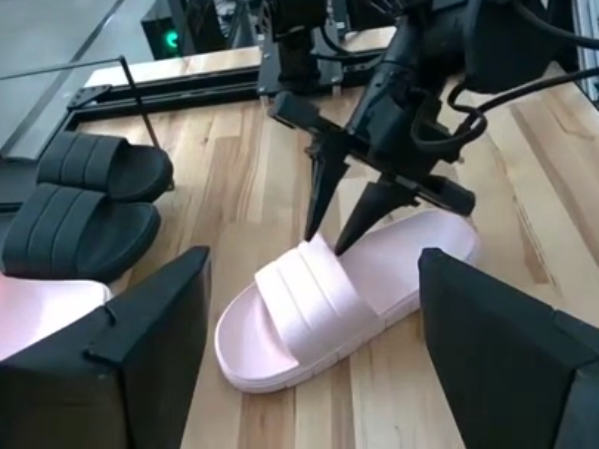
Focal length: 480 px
<question>which is nearer, the shelved black slide at (x=96, y=163) or the wide strap at (x=316, y=307)</question>
<answer>the wide strap</answer>
<question>Let's figure out how wide the wide strap at (x=316, y=307) is.</question>
<answer>roughly 70 mm</answer>
